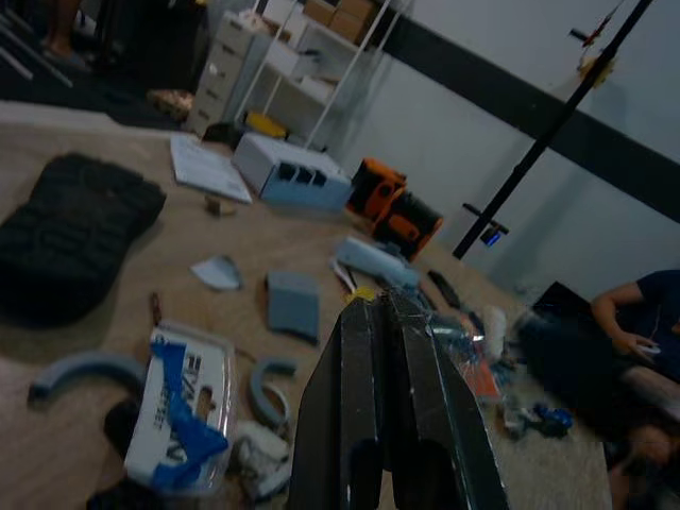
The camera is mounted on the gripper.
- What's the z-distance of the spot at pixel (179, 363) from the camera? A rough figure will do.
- The range from the camera to the spot at pixel (179, 363) is 0.27 m.
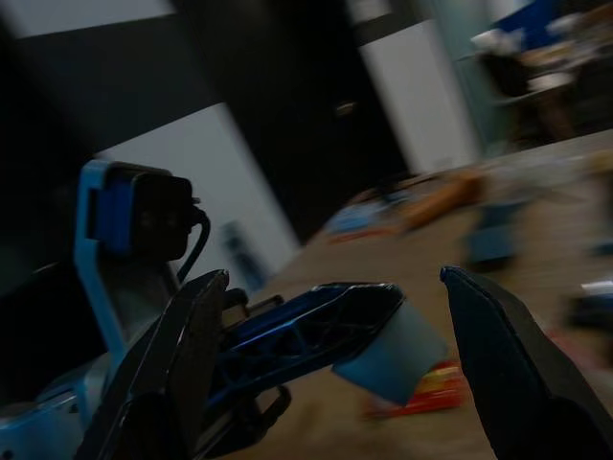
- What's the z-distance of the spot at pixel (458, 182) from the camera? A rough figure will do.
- The range from the camera to the spot at pixel (458, 182) is 0.54 m.
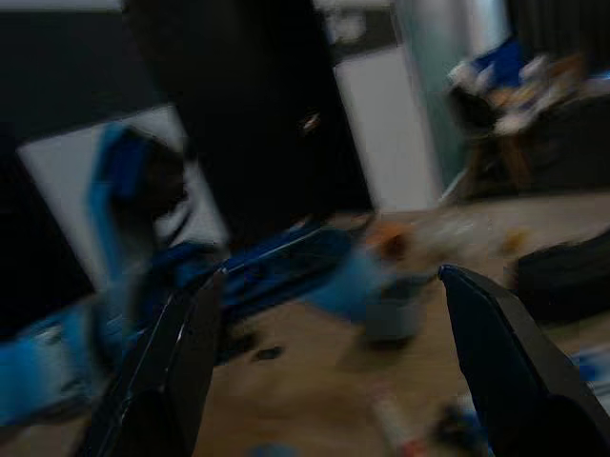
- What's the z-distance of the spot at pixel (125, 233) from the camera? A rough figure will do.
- The range from the camera to the spot at pixel (125, 233) is 0.17 m.
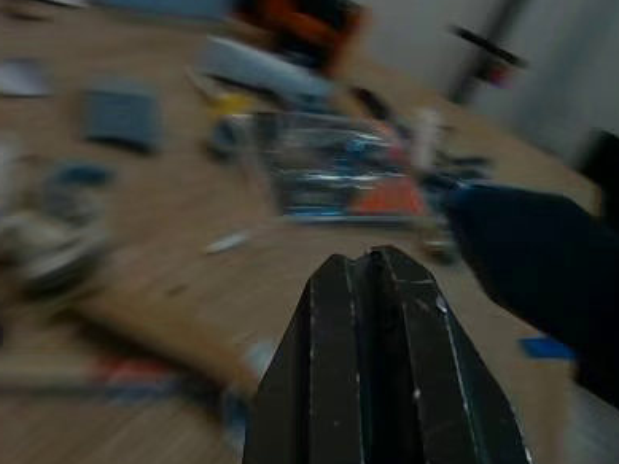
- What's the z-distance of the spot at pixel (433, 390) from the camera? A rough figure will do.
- The range from the camera to the spot at pixel (433, 390) is 0.07 m.
